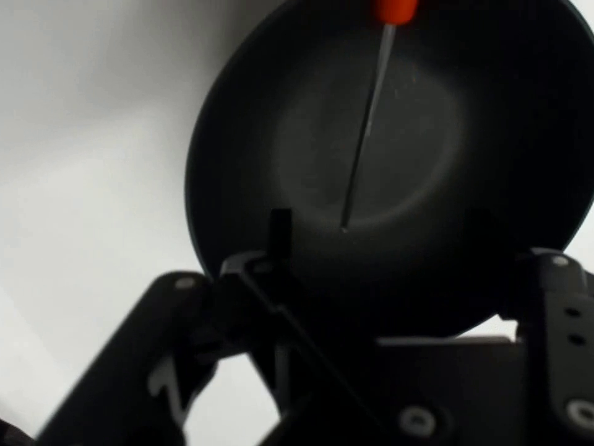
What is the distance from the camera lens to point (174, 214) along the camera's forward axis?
24.3 centimetres

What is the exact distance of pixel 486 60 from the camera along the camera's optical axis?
0.650 feet

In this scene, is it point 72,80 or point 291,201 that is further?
point 291,201

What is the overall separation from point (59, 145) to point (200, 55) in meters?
0.081

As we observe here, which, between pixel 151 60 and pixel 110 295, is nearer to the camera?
pixel 151 60

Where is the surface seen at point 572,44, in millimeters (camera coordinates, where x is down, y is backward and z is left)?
(-65, -163, -101)

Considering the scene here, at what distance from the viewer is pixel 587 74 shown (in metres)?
0.166

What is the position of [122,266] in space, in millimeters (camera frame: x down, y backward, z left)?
(24, -258, 97)

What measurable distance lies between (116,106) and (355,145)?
11.6cm

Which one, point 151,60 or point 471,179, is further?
point 471,179

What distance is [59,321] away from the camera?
0.275 meters

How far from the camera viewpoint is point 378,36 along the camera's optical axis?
20.6 cm

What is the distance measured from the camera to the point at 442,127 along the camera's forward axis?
0.756ft

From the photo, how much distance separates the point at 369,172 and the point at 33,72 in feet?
0.536

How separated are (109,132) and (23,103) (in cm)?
3.7

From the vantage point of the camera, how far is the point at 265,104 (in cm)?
20.8

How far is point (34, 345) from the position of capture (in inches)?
11.14

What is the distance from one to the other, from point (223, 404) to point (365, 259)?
159 mm

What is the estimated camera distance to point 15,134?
0.712ft

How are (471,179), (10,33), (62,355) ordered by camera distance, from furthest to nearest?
1. (62,355)
2. (471,179)
3. (10,33)

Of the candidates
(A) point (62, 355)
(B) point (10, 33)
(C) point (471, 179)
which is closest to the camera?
(B) point (10, 33)

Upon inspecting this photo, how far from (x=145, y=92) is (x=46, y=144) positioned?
5.5cm

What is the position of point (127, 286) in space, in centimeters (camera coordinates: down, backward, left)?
(3.6, -26.5, 9.7)
